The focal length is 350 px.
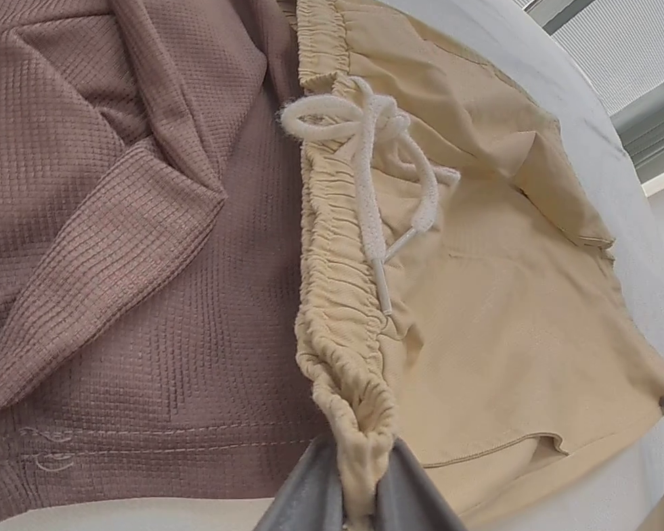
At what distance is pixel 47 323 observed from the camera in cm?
8.3

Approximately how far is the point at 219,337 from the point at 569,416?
0.248m

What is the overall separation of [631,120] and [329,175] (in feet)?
6.579

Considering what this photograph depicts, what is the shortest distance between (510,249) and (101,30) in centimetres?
29.3

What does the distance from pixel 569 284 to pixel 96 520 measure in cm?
37.8

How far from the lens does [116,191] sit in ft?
0.367

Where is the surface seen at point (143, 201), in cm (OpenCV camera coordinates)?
(-6.8, -2.3, 11.7)

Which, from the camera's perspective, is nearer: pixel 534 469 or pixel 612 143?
pixel 534 469

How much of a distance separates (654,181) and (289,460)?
238.4 cm

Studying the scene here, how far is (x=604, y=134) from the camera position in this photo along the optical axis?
795 millimetres

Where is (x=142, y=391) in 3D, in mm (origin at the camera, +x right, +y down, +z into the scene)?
(-59, 39, 99)

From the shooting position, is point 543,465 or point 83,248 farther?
point 543,465

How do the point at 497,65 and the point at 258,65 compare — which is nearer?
the point at 258,65

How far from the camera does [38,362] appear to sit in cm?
7.8

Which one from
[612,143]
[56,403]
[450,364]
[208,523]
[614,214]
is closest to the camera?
[56,403]

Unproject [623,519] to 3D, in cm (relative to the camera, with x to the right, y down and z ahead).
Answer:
(30.4, 27.6, 24.9)

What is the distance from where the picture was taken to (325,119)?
0.138 m

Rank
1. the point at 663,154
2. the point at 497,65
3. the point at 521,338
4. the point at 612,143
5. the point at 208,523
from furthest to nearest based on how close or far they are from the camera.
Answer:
1. the point at 663,154
2. the point at 612,143
3. the point at 497,65
4. the point at 521,338
5. the point at 208,523

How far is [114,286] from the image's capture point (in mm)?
100

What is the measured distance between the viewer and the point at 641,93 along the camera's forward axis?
4.059ft

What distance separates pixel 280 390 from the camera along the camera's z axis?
0.125m

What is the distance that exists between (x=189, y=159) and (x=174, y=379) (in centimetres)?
8.4

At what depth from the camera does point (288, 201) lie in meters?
0.169
